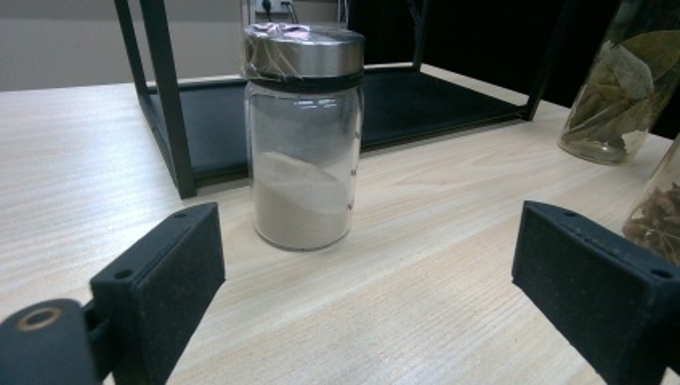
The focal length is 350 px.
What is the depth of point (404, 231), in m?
0.212
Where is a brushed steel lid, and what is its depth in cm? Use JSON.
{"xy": [291, 52], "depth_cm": 13.6}
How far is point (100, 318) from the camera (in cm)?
6.1
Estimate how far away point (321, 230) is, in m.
0.186
